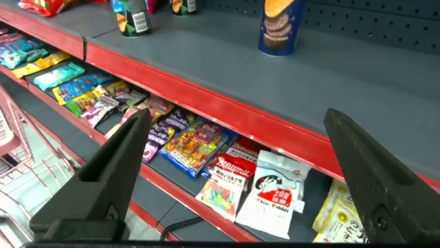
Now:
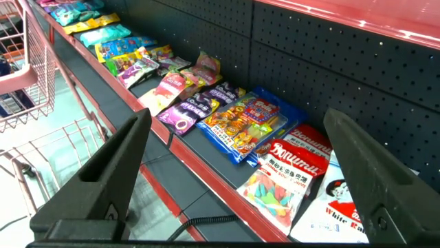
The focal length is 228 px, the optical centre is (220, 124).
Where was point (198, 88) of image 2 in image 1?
[155, 119]
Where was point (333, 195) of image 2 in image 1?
[259, 188]
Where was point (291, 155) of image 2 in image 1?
[231, 164]
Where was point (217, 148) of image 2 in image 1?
[177, 168]
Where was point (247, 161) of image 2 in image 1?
[201, 174]
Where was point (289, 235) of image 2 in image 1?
[235, 221]
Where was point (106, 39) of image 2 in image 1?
[62, 80]
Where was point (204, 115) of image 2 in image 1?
[163, 142]
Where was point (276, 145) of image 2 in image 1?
[219, 158]
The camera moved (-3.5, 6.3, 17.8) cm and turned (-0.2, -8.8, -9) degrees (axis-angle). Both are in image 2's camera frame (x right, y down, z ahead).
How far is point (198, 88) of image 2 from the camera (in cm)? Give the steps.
Same point in image 1: (155, 119)
Lens distortion: small
Without the rotation = (155, 119) rotated by (0.2, 8.8, 9) degrees = (193, 111)
Disparity in y = 111 - 88 = 23 px
Pixels from centre = 111 - 124 = -13 px
Depth = (focal length · move down - pixels from centre · move ahead) / disparity = (228 · 6.3 - (-13) · 17.8) / 23 = (1436.4 - (-231.4)) / 23 = 1667.8 / 23 = 72.5 cm
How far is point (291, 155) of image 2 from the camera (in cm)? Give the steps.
Same point in image 1: (231, 164)
Lens distortion: small
Without the rotation = (231, 164) rotated by (0.2, 8.8, 9) degrees = (260, 168)
Disparity in x = 260 - 291 = -31 px
Pixels from centre = 260 - 220 = 40 px
Depth = (focal length · move right - pixels from centre · move ahead) / disparity = (228 · (-3.5) - 40 · 17.8) / (-31) = (-798 - 712) / (-31) = -1510 / (-31) = 48.7 cm
